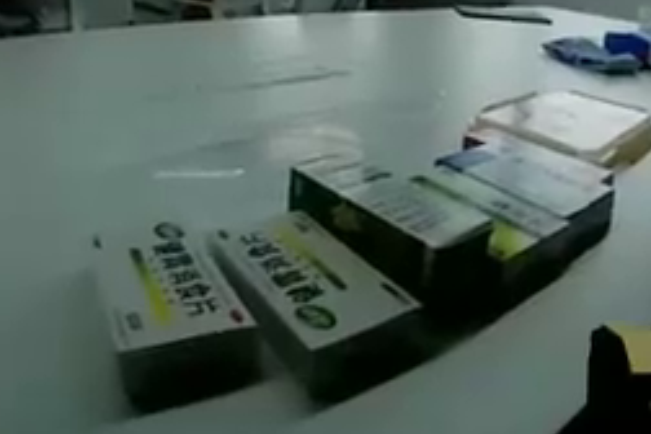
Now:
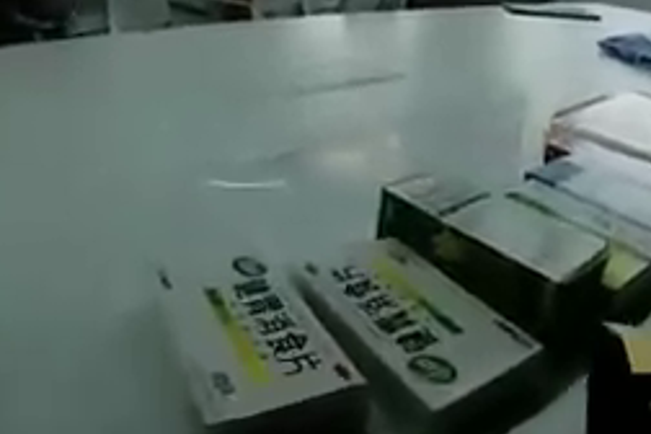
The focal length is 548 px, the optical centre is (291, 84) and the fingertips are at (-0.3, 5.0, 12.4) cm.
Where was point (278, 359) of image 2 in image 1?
[183, 303]
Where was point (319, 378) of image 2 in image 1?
[215, 319]
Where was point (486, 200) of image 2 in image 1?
[386, 179]
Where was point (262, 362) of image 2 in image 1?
[169, 306]
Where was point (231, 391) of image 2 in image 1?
[139, 327]
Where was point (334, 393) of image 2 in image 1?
[227, 332]
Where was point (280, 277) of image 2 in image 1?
[195, 241]
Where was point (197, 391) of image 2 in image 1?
[114, 330]
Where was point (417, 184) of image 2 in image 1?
[322, 164]
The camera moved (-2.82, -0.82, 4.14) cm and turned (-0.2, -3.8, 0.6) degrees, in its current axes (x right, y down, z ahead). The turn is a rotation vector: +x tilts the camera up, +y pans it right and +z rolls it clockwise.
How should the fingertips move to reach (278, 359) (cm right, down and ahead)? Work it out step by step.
Match in image 1: (183, 303)
Lens distortion: too large to triangulate
Depth by eye ≈ 20.3 cm
Right of the camera ≈ -0.5 cm
Down from the camera ≈ 11.2 cm
From the fingertips = (right, down, depth) - fingertips = (-0.5, 11.2, 20.3) - (-0.3, 5.0, 12.4) = (-0.2, 6.2, 7.9) cm
Between the fingers? no
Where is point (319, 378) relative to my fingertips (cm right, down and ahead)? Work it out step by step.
Match in image 1: (215, 319)
Lens distortion: too large to triangulate
Depth by eye ≈ 19.2 cm
Right of the camera ≈ 1.1 cm
Down from the camera ≈ 11.5 cm
From the fingertips = (right, down, depth) - fingertips = (1.1, 11.5, 19.2) - (-0.3, 5.0, 12.4) = (1.4, 6.5, 6.8) cm
Between the fingers? no
